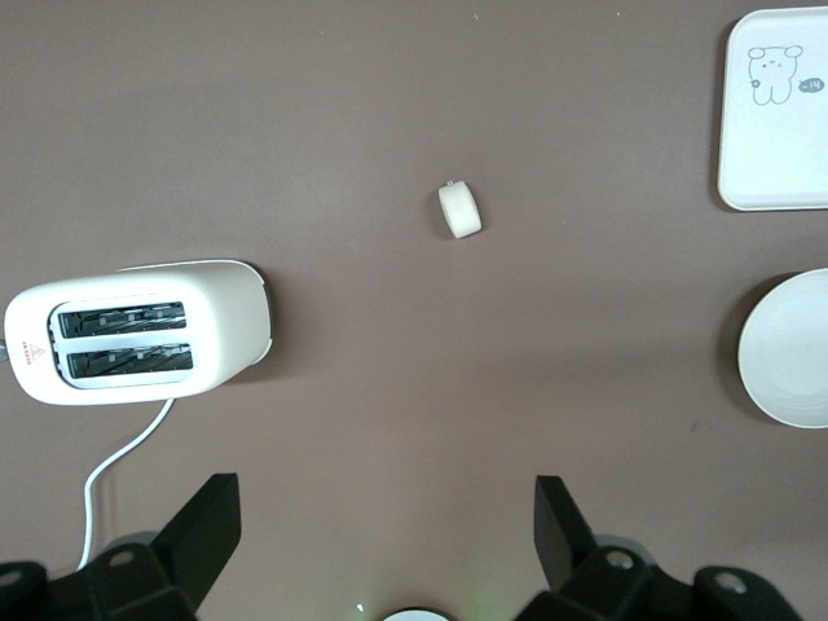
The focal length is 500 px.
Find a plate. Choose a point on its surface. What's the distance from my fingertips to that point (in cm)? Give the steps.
Where the fingertips would meet: at (386, 505), depth ≈ 16.4 cm
Plate: at (783, 343), depth ≈ 62.3 cm
Forward = object depth − fingertip depth = 62.3 − 16.4 = 45.9 cm
Right of the fingertips ≈ 46.8 cm
Down from the fingertips ≈ -2.8 cm
Total distance = √(forward² + right² + down²) = √(45.9² + 46.8² + (-2.8)²) = 65.6 cm
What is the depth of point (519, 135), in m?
0.601
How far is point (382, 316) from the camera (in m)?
0.640
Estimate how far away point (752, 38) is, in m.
0.570
